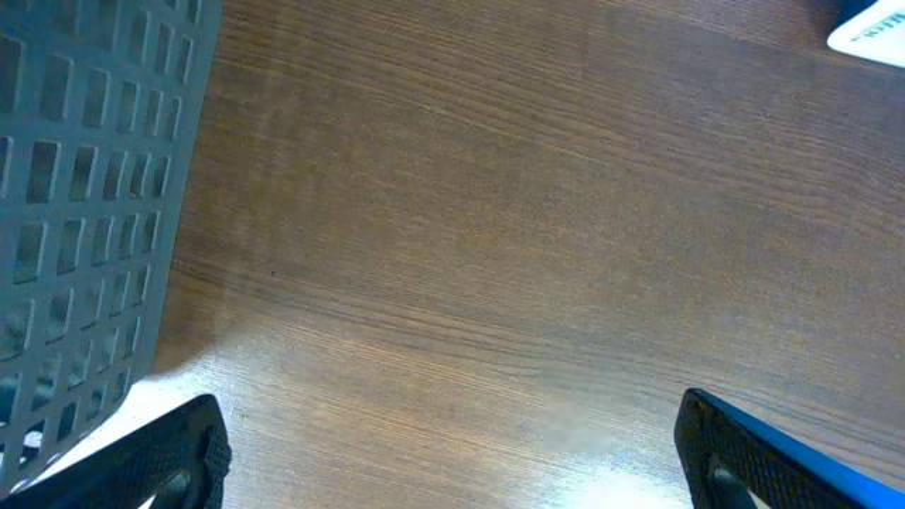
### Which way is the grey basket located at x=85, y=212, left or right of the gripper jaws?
That's left.

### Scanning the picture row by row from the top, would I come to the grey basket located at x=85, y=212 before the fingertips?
Yes.

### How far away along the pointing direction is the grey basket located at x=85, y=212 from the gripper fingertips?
Estimated 5.8 in.

